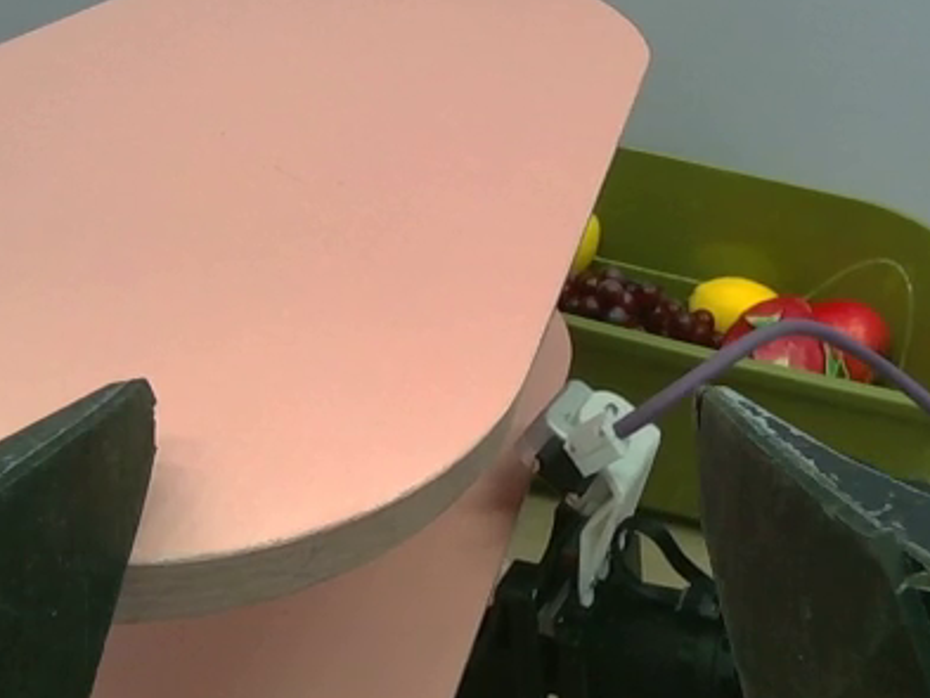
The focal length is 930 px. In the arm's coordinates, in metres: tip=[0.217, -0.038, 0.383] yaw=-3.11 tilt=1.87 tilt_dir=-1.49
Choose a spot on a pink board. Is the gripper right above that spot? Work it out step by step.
Pink board: at (282, 185)
Going straight down, the gripper lands at: (405, 491)
Gap right in the picture: about -0.037 m
Gap up in the picture: about 0.097 m
Picture right, in the arm's axes = (cos(yaw), sin(yaw)) = (cos(-3.11), sin(-3.11)) = (-1.000, -0.032)
Picture up, in the arm's axes = (-sin(yaw), cos(yaw)) = (0.032, -1.000)
Move = gap right * picture right + gap up * picture up = -0.037 * (-1.000, -0.032) + 0.097 * (0.032, -1.000) = (0.040, -0.096) m
Target = tip + move = (0.217, -0.038) + (0.040, -0.096) = (0.257, -0.134) m
Length of the move = sqrt(0.040^2 + (-0.096)^2) = 0.104 m
Lined up (within 0.02 m)? 0.104 >= 0.02, so no
